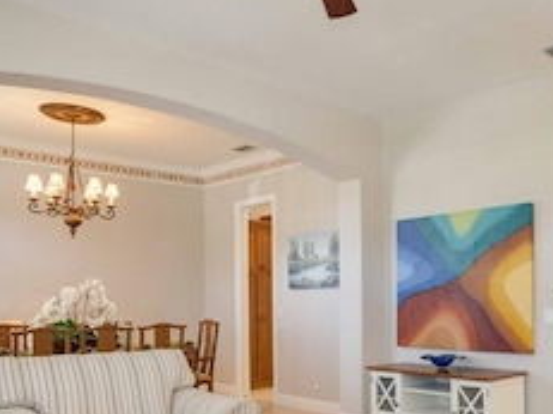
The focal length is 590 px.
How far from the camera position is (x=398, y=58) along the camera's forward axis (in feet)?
13.5

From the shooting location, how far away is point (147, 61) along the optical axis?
429 centimetres

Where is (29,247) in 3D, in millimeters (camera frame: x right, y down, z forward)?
(-2321, 489, 7036)

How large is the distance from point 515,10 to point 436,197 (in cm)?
194

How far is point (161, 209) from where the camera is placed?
784 centimetres

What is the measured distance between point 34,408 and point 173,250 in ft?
15.1

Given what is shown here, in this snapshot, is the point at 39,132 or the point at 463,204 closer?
the point at 463,204

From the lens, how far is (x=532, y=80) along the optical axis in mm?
4223

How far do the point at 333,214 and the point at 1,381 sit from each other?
359 centimetres

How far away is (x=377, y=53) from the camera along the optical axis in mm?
4080

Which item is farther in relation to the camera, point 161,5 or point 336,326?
point 336,326

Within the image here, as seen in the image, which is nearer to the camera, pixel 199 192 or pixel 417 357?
pixel 417 357

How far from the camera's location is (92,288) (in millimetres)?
4917

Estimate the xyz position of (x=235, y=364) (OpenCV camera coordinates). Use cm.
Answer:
(-41, 191, 733)

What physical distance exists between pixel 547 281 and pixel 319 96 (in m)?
2.34

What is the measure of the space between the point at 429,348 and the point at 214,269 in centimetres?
363

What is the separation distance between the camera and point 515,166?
4.29m

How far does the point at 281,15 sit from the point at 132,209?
4.43 metres

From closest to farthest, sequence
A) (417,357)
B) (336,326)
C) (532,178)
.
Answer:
1. (532,178)
2. (417,357)
3. (336,326)

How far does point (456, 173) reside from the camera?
4.78 m

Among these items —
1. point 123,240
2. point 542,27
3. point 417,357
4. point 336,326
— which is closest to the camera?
point 542,27

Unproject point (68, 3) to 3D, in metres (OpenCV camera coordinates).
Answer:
(-1.02, -1.06, 3.91)

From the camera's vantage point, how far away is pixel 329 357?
19.8ft
